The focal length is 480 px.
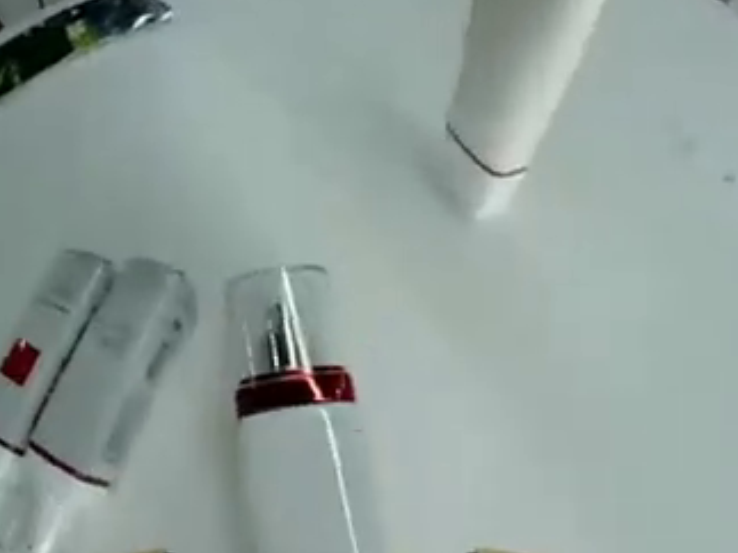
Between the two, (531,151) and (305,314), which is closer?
(305,314)

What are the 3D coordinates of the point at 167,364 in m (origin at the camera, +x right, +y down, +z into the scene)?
(-0.076, 0.032, 0.170)

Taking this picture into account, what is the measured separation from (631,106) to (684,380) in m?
0.207

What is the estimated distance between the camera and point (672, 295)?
21.6 centimetres

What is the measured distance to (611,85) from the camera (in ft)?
1.020

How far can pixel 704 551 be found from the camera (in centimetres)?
15.0

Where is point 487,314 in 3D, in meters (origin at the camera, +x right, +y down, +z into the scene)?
(0.050, 0.015, 0.199)

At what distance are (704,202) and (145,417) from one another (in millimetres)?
338

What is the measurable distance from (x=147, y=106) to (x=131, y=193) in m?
0.071

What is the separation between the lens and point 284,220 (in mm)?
215

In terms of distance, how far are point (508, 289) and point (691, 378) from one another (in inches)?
4.11

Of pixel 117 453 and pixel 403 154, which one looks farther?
pixel 403 154

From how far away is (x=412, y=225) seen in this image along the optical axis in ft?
0.719

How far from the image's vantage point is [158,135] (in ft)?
0.790

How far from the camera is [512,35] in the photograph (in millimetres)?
147

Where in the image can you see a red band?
(298, 391)

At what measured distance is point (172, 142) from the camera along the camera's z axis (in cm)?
23.8

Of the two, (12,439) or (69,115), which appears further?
(69,115)
